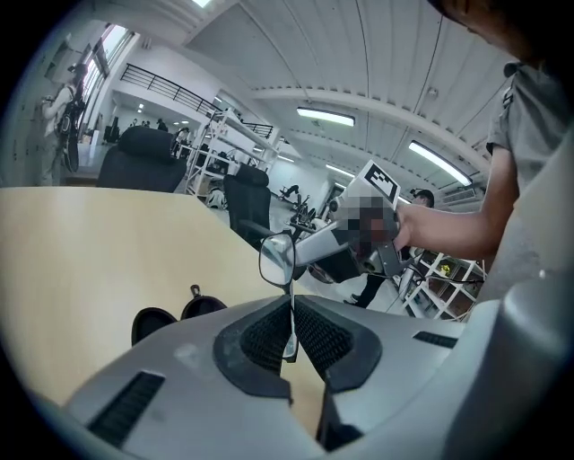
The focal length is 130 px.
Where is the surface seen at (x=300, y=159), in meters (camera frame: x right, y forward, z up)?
(0.377, 4.532, 2.505)

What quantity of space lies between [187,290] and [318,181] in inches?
190.76

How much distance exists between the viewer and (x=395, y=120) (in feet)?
4.615

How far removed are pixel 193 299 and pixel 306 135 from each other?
182.34 inches

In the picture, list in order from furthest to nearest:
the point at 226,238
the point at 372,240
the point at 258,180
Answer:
the point at 258,180 > the point at 226,238 > the point at 372,240

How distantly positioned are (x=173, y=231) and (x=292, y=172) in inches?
190.66

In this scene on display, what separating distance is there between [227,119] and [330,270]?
3.230 meters

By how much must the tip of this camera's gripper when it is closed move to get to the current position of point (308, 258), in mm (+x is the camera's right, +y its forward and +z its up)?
(13, 32, 23)

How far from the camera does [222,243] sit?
15.30 inches

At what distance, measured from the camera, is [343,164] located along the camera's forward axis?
425.5 centimetres

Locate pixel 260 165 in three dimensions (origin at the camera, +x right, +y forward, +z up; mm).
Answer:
(-877, 3845, 1931)

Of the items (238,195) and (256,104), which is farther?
(256,104)

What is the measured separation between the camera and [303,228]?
3.835 feet

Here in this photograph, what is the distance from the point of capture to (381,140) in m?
2.259

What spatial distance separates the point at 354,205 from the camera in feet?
0.540

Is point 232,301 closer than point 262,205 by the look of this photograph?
Yes

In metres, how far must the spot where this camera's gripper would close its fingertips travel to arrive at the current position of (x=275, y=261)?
0.039

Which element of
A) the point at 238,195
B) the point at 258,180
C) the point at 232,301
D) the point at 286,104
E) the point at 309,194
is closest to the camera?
the point at 232,301

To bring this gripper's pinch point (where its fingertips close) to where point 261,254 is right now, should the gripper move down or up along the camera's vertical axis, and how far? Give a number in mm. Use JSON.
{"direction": "up", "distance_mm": 26}

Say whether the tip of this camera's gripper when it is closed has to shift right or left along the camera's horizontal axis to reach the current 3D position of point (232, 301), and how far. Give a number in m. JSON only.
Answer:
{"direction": "left", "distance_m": 0.118}

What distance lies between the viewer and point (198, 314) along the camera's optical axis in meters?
0.166

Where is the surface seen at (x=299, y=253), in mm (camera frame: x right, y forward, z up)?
(10, 143, -26)

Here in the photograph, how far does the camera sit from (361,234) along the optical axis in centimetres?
15.2

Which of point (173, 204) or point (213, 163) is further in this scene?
point (213, 163)

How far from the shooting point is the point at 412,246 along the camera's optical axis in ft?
0.591

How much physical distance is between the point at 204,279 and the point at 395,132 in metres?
3.217

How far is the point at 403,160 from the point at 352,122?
1717mm
